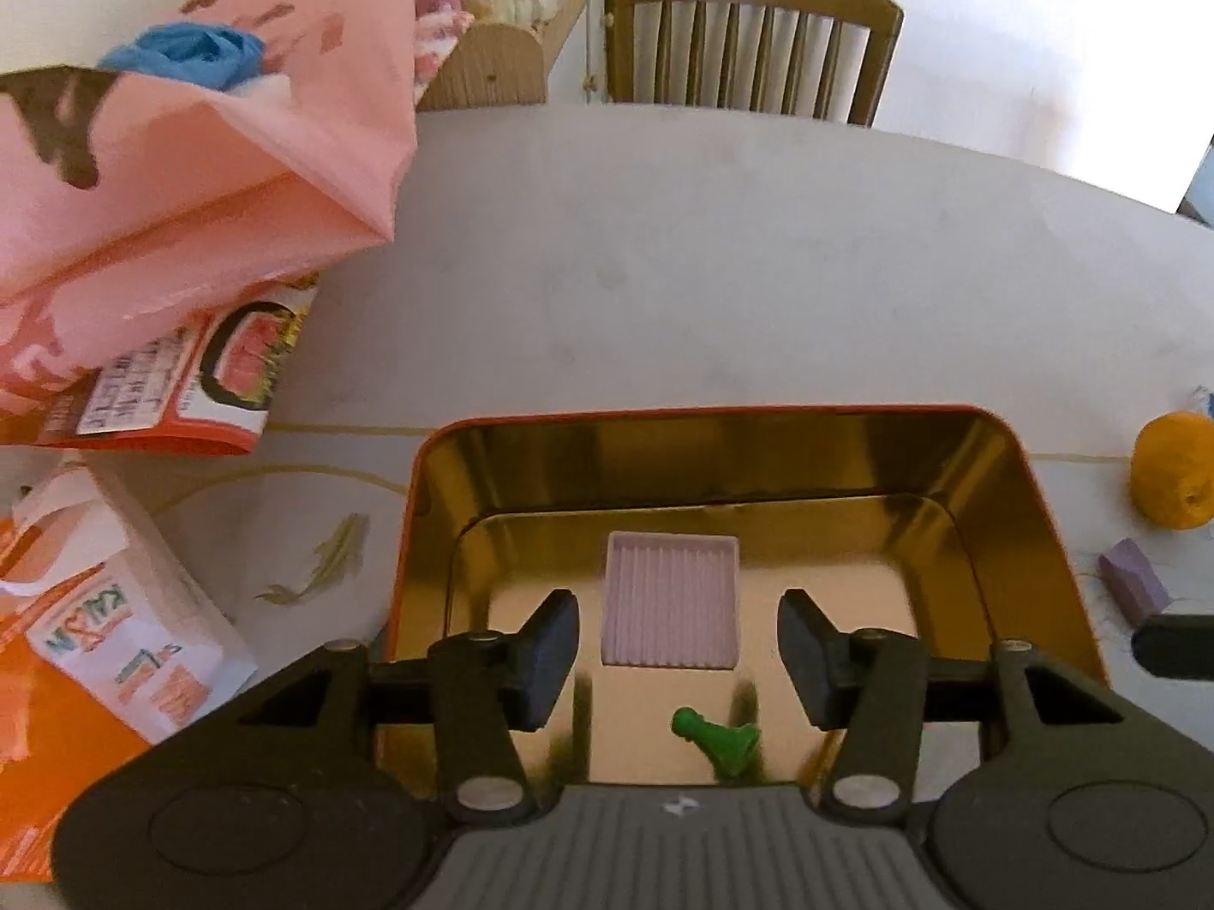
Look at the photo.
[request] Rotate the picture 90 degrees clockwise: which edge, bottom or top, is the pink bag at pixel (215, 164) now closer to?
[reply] top
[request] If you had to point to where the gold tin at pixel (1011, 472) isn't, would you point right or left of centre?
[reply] left
